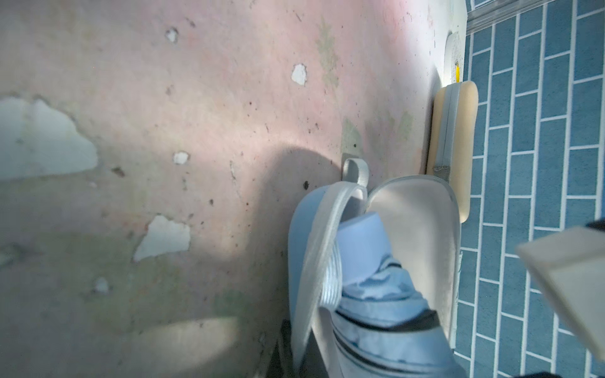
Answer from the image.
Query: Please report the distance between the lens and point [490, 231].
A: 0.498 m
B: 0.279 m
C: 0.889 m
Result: A
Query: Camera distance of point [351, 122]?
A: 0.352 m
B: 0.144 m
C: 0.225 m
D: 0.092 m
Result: B
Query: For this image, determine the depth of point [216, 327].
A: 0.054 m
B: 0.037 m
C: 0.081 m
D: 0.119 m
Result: C
